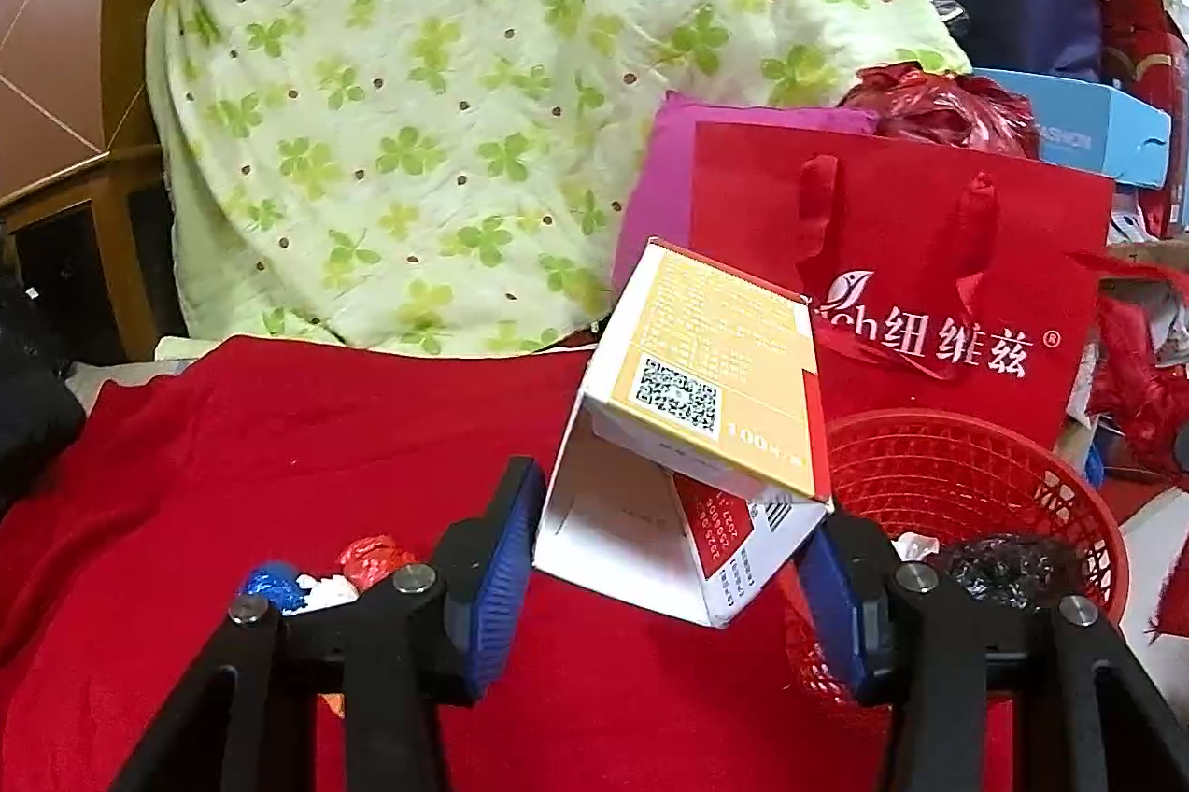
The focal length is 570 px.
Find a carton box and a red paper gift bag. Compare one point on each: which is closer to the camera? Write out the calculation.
Carton box: at (692, 471), depth ≈ 8.7 cm
Red paper gift bag: at (946, 281), depth ≈ 39.7 cm
Compare the depths: 8.7 < 39.7
Closer to the camera: carton box
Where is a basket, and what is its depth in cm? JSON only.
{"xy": [941, 474], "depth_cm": 38.8}
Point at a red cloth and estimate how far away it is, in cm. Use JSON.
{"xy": [635, 753], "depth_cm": 28.0}
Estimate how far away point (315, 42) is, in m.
0.857
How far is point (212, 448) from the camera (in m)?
0.546
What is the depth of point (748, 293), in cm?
12.7
